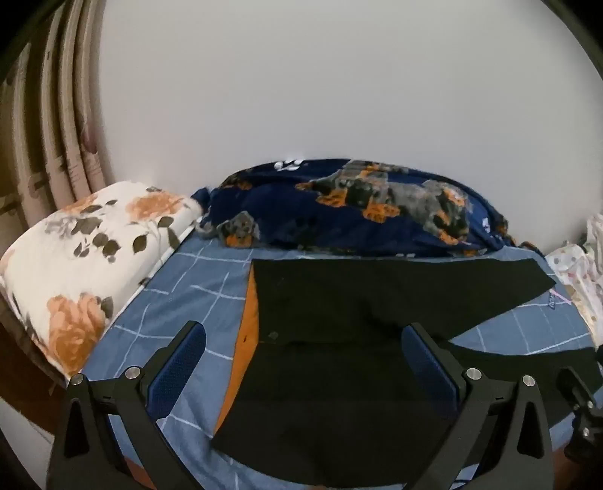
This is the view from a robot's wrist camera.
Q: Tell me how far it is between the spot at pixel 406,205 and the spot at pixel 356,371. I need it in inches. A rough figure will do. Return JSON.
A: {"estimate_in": 14}
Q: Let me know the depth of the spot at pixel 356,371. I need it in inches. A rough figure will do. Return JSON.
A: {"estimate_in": 11}
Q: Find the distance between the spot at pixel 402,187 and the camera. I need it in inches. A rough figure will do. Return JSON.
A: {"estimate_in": 20}
